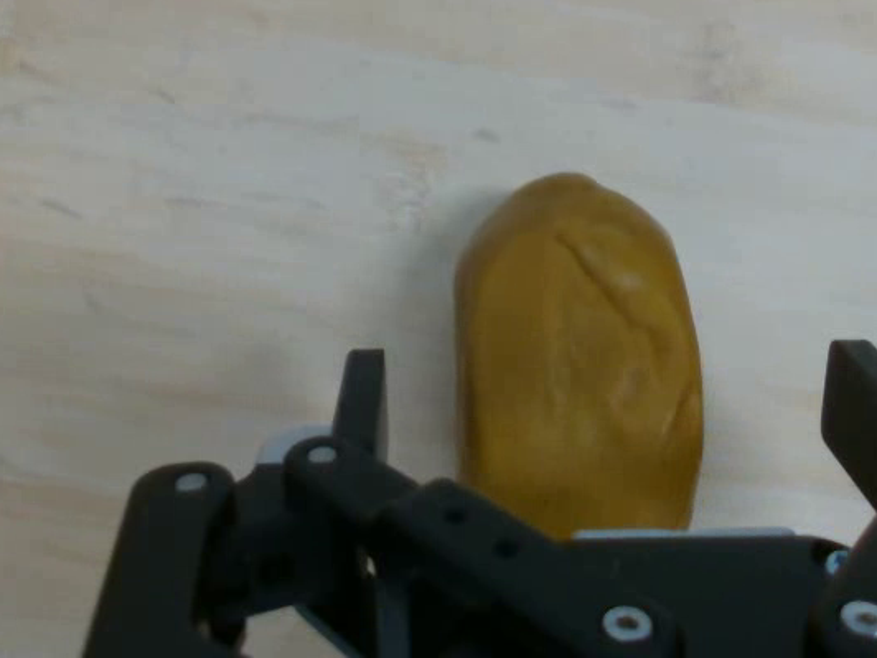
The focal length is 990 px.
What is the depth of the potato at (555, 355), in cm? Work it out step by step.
Physical size ~ 4.7 cm
Opposite edges: (458, 359), (698, 351)
Size in the image = sqrt((698 - 458)**2 + (359 - 351)**2) = 240 px
Distance = focal length * physical size / size in the image = 990 * 4.7 / 240 = 19.4 cm
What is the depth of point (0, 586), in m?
0.214
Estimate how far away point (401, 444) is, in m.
0.228
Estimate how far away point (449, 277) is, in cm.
23.9
